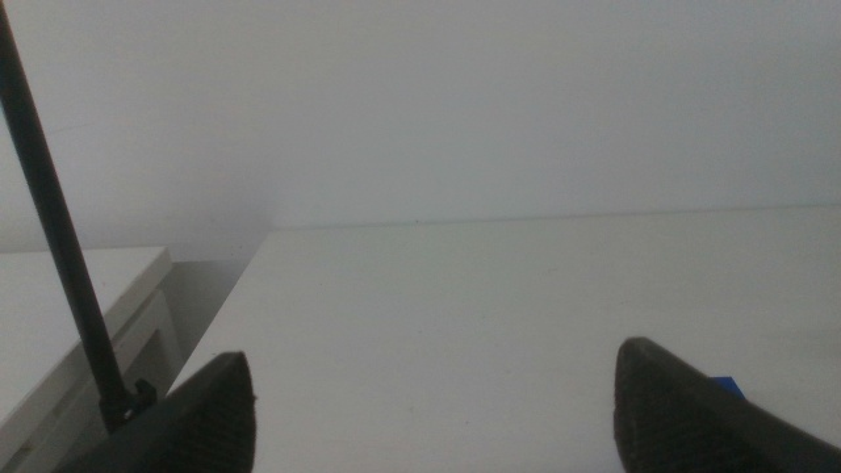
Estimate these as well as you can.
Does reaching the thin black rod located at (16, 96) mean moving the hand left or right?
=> Left
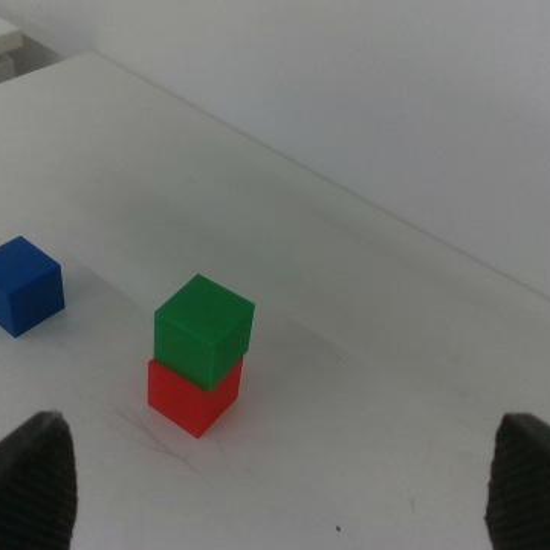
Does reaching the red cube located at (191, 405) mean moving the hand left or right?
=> Left
